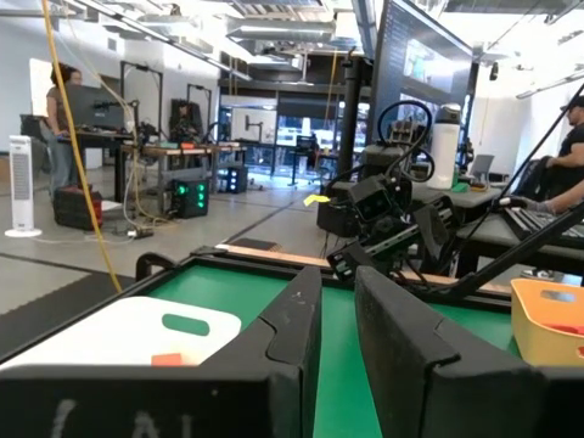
Q1. If I'm looking through this camera, how far away is the ceiling lamps located at (178,39)? Tell me briefly.
A1. The camera is 5.15m from the ceiling lamps located at (178,39).

Q2. how far point (442,56) from the ceiling lamps located at (178,39)
Tell me briefly.
A2. My estimate is 4.63m.

Q3. Checking: how far is point (67,190) from point (506,21)? Tell me briefly.
A3. 4.93m

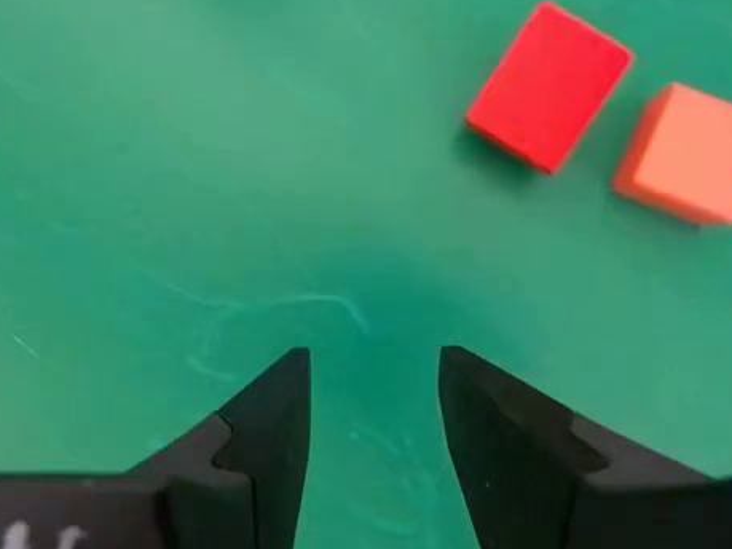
Q4. If I'm looking through this camera, how far away is point (214,176)? Tell me briefly.
A4. The camera is 0.16m from point (214,176).

Q5. how far the green mat located at (129,229) from point (694,58)
Tell me briefly.
A5. My estimate is 0.18m.

Q6. Checking: how far is point (267,163) from the red block located at (547,85)? Tell me briefly.
A6. 0.08m

